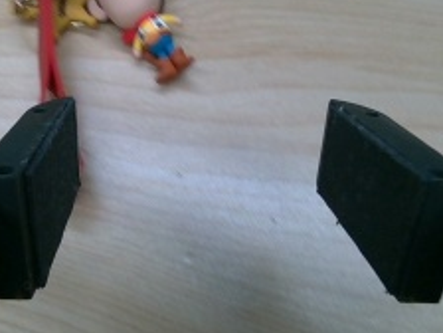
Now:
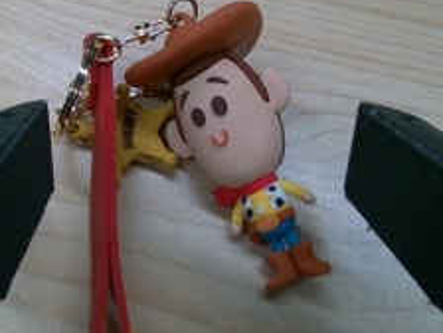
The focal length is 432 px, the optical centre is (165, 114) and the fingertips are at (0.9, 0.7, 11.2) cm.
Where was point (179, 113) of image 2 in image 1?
out of view
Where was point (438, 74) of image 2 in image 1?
out of view
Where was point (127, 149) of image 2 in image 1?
[62, 17]
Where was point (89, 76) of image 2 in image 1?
out of view
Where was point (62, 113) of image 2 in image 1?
out of view
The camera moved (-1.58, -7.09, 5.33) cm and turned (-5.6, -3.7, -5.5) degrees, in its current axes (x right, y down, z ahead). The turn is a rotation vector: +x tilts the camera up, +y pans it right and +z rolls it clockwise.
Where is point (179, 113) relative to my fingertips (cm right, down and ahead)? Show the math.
Same point in image 1: out of view, so can't triangulate
Depth by eye ~ 11.4 cm
Right of the camera = (x - centre x) * depth / focal length = (179 - 165) * 11.4 / 432 = 0.4 cm
Down from the camera = (y - centre y) * depth / focal length = (113 - 114) * 11.4 / 432 = 0.0 cm
From the fingertips = (right, down, depth) - fingertips = (0.4, 0.0, 11.4) - (0.9, 0.7, 11.2) = (-0.5, -0.7, 0.2) cm
Between the fingers? yes
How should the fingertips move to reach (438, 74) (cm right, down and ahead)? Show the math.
Same point in image 1: out of view, so can't triangulate
Depth by eye ~ 13.7 cm
Right of the camera = (x - centre x) * depth / focal length = (438 - 165) * 13.7 / 432 = 8.7 cm
Down from the camera = (y - centre y) * depth / focal length = (74 - 114) * 13.7 / 432 = -1.3 cm
From the fingertips = (right, down, depth) - fingertips = (8.7, -1.3, 13.7) - (0.9, 0.7, 11.2) = (7.8, -2.0, 2.5) cm
Between the fingers? no
